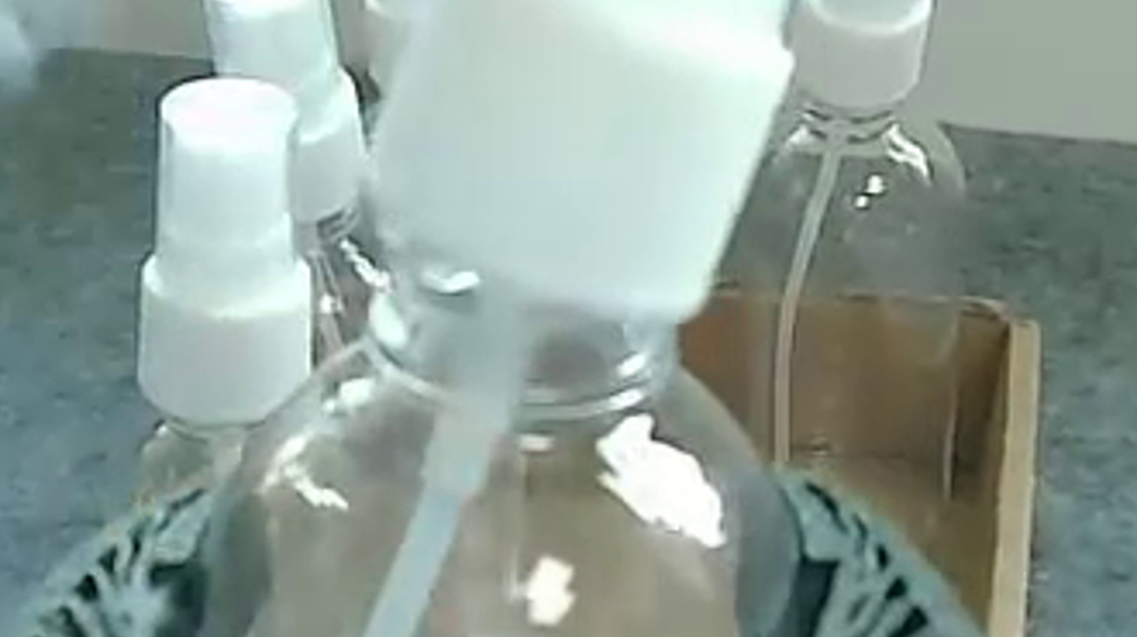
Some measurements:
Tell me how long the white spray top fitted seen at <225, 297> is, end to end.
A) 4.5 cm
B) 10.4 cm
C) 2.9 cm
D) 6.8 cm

A

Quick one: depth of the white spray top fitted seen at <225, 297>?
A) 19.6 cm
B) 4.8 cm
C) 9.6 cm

A

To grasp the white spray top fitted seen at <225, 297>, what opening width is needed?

1.7 cm.

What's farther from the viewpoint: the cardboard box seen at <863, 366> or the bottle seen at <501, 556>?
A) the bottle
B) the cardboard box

B

